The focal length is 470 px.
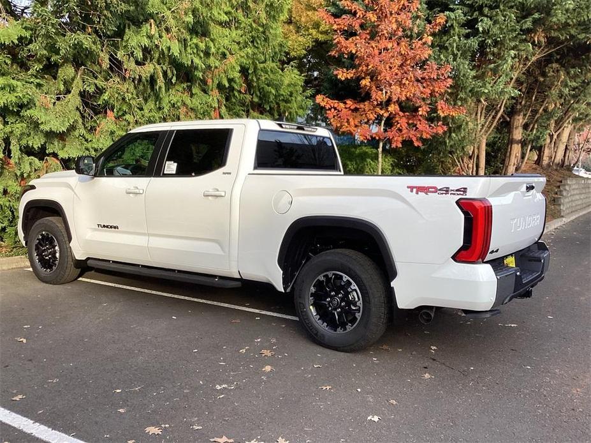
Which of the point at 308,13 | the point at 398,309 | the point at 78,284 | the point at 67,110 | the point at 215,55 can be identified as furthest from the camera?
the point at 308,13

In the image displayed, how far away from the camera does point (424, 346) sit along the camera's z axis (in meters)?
4.30

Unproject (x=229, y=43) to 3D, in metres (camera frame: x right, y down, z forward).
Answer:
(-1.38, -3.74, 9.98)

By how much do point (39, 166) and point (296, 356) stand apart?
20.1 ft

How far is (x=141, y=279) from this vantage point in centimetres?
657

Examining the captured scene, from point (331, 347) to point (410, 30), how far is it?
8.68 m

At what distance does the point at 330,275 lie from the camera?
411 centimetres

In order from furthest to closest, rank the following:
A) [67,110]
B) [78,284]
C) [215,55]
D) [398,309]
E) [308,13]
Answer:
[308,13] → [215,55] → [67,110] → [78,284] → [398,309]

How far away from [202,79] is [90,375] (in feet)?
24.3

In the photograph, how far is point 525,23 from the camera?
10.9m

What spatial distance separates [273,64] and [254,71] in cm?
51

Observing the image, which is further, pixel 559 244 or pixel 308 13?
pixel 308 13

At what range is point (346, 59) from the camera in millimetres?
11539

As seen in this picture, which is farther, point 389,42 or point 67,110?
point 389,42

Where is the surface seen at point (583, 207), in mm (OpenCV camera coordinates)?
(10687, -508, 17609)

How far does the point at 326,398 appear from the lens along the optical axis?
3328 millimetres

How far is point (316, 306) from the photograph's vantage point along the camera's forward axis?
4.25 m

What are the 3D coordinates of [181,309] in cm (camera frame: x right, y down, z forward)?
(-127, 98, 527)

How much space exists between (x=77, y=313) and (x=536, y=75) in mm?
14259

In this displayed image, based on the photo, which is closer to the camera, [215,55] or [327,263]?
[327,263]

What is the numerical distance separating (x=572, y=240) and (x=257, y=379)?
9.36 m

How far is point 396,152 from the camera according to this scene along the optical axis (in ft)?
46.5

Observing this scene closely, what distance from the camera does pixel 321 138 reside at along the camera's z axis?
5.75 m
